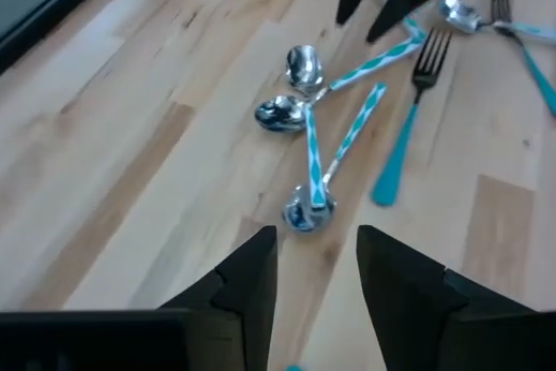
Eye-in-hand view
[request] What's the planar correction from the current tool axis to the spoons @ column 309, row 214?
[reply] 0.7 cm right, then 6.0 cm down
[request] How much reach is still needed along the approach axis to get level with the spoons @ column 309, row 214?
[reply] 14.5 cm
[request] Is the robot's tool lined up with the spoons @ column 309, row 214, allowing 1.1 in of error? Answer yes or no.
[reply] no
